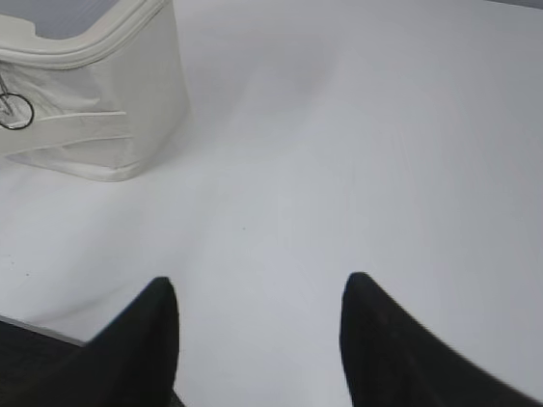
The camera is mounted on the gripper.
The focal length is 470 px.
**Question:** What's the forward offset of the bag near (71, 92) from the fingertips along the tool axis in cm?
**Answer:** 27.0 cm

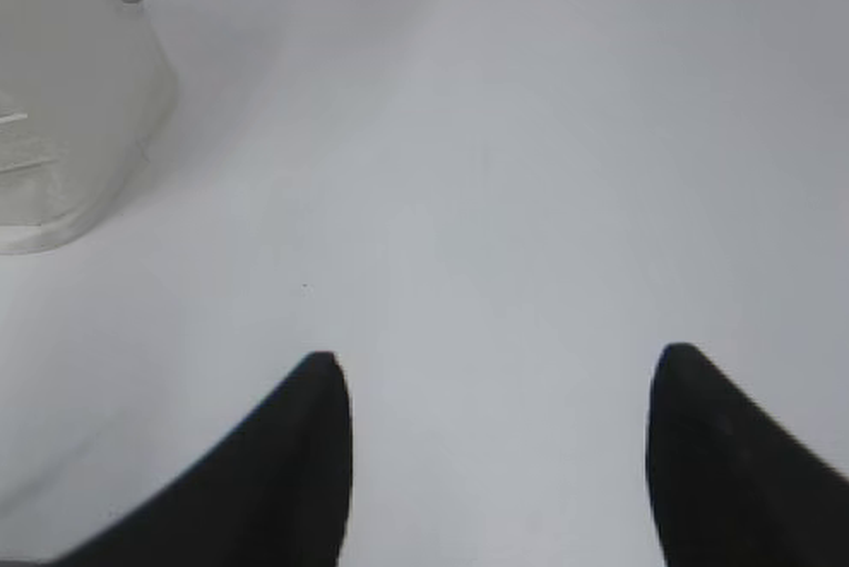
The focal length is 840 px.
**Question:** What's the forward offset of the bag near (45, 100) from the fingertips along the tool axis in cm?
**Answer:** 25.9 cm

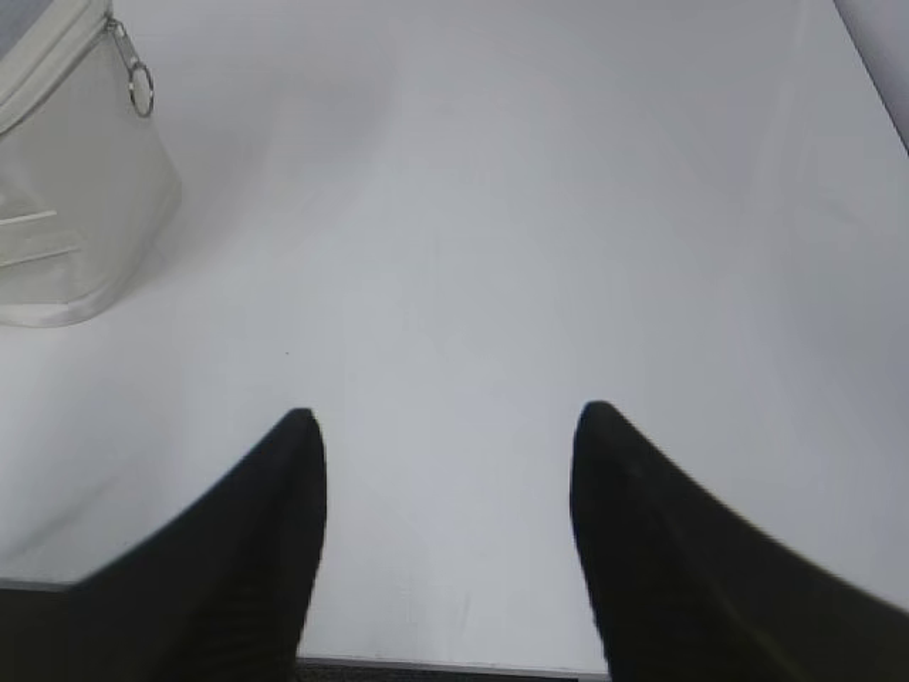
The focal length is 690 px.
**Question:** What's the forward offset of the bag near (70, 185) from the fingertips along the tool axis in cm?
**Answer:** 25.9 cm

